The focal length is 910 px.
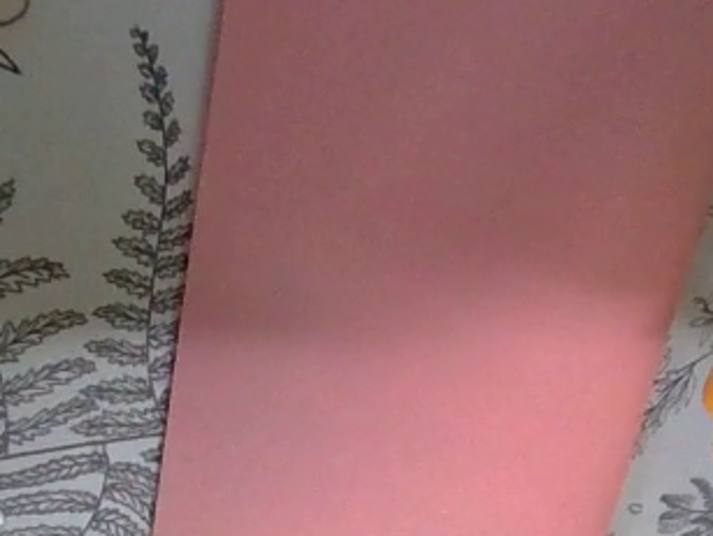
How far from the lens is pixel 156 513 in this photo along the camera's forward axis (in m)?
0.115

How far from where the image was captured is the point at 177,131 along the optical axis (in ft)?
0.342

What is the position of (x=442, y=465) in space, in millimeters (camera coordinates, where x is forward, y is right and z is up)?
(148, 14, -33)

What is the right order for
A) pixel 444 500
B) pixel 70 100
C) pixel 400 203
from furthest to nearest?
pixel 444 500
pixel 400 203
pixel 70 100

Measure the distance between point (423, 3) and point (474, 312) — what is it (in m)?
0.047

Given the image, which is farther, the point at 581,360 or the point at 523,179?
the point at 581,360

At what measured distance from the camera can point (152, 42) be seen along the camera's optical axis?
3.93 inches

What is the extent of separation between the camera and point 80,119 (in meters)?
0.097

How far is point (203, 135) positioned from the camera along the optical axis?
0.349 ft

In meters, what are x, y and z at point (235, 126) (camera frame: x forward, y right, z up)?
(0.109, -0.014, 0.017)

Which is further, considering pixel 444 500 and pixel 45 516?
pixel 444 500

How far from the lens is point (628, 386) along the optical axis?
0.569 ft

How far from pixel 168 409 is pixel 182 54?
43mm

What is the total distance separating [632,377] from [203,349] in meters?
0.094

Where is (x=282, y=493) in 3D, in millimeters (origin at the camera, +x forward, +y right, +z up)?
(128, -11, -33)

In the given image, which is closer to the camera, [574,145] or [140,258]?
[140,258]

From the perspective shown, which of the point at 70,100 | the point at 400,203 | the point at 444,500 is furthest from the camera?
the point at 444,500

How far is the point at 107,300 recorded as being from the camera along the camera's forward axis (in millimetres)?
104

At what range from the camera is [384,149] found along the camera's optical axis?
12.3 cm

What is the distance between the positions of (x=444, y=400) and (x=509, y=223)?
0.096 feet

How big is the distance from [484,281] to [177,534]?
6.0cm

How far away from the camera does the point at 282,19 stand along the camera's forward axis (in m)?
0.109
